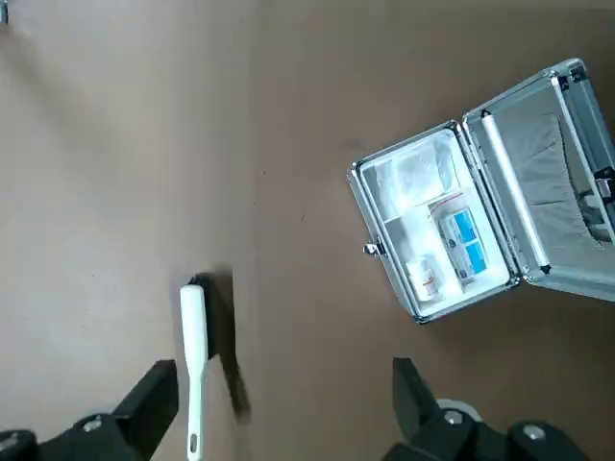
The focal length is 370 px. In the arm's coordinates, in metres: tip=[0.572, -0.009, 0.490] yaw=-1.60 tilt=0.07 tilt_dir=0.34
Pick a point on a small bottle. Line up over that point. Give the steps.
Small bottle: at (424, 280)
Going straight down, the gripper lands at: (311, 248)
Gap right in the picture ≈ 0.162 m
Gap up in the picture ≈ -0.036 m
Picture right, in the arm's axes = (cos(yaw), sin(yaw)) = (cos(-1.60), sin(-1.60)) = (-0.029, -1.000)
Picture up, in the arm's axes = (-sin(yaw), cos(yaw)) = (1.000, -0.029)
Move = gap right × picture right + gap up × picture up = 0.162 × (-0.029, -1.000) + (-0.036) × (1.000, -0.029) = (-0.041, -0.161) m
Target = tip + move = (0.572, -0.009) + (-0.041, -0.161) = (0.531, -0.170) m
Length of the move = √((-0.041)² + (-0.161)²) = 0.166 m
Lined up before moving (within 0.02 m)? 0.166 ≥ 0.02, so no
